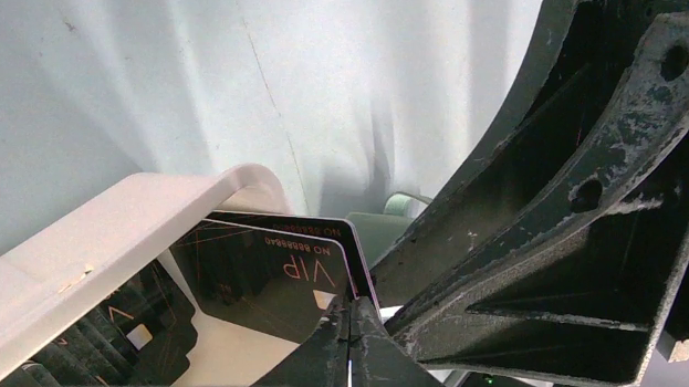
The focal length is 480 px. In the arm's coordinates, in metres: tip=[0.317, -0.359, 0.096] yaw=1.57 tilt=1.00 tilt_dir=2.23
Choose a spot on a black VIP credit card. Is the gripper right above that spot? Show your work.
Black VIP credit card: at (265, 278)
Going straight down, the gripper lands at: (301, 289)
Error right in the picture: about -0.005 m
Error up in the picture: about 0.003 m
Picture right, in the arm's axes = (cos(yaw), sin(yaw)) = (cos(1.57), sin(1.57)) = (0.001, 1.000)
Picture up, in the arm's axes = (-sin(yaw), cos(yaw)) = (-1.000, 0.001)
Move = error right * picture right + error up * picture up = -0.005 * (0.001, 1.000) + 0.003 * (-1.000, 0.001) = (-0.003, -0.005) m
Target = tip + move = (0.317, -0.359) + (-0.003, -0.005) = (0.314, -0.364) m
Distance to move = sqrt((-0.003)^2 + (-0.005)^2) = 0.006 m
Lined up (within 0.02 m)? 0.006 < 0.02, so yes
